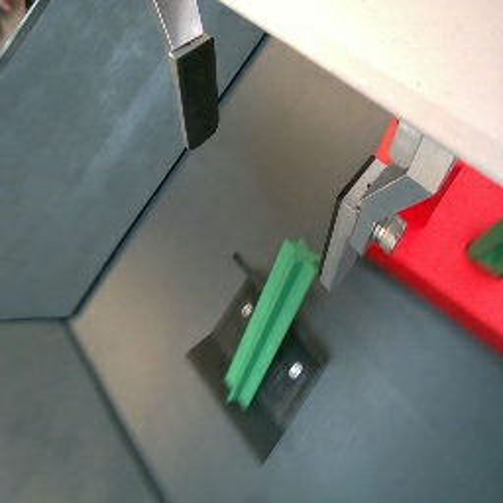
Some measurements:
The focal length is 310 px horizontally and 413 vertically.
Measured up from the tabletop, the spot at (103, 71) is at 9.1 centimetres.
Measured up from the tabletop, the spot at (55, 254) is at 4.4 centimetres.
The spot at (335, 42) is 29.0 centimetres above the tabletop.
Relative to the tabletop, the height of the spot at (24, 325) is 3.3 centimetres.
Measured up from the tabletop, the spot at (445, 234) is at 5.0 centimetres.
